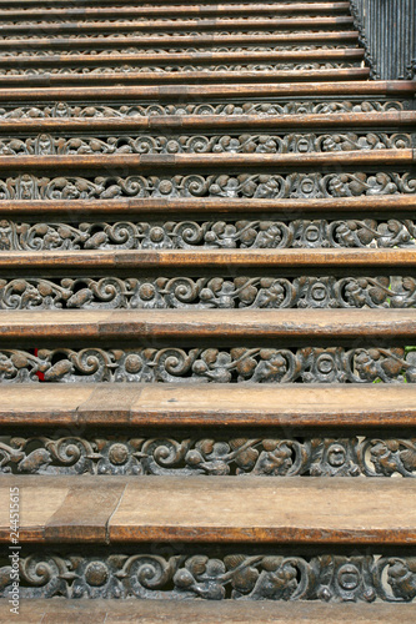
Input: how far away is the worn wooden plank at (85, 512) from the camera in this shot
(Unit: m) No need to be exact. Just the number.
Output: 1.8
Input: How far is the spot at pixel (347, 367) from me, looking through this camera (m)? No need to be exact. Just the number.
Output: 2.1
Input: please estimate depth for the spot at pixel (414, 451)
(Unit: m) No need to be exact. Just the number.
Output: 2.0
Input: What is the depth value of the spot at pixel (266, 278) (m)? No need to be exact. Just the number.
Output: 2.3
